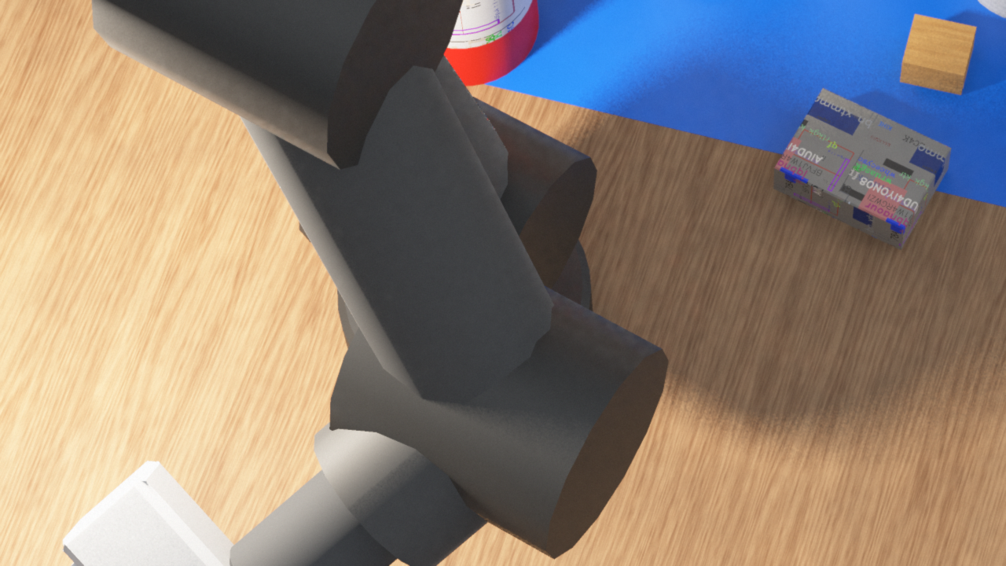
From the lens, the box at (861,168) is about 5.1 ft away.
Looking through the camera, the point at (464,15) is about 5.1 ft away.
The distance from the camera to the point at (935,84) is 5.2 ft.
